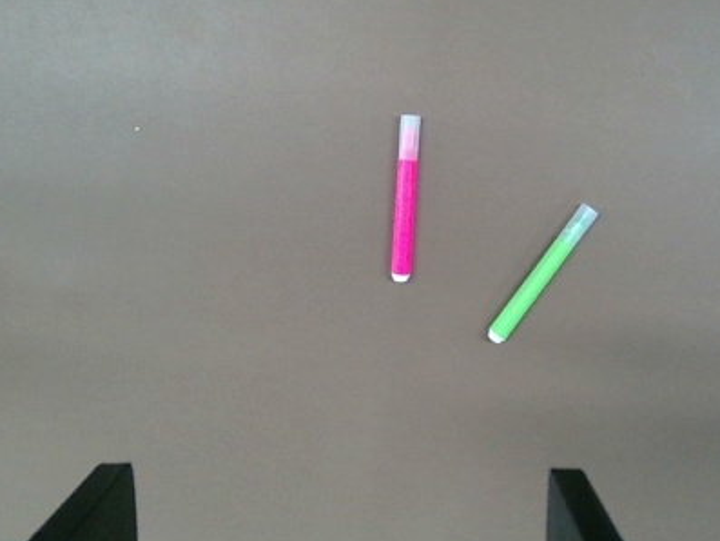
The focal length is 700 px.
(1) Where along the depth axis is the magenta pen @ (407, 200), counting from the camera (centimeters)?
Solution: 56.1
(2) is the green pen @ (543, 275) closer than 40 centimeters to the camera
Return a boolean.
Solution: False
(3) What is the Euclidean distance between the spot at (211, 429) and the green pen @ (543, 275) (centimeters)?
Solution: 30.6
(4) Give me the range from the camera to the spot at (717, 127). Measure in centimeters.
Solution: 53.7
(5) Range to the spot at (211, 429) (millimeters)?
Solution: 609
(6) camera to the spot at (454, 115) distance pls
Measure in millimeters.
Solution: 550
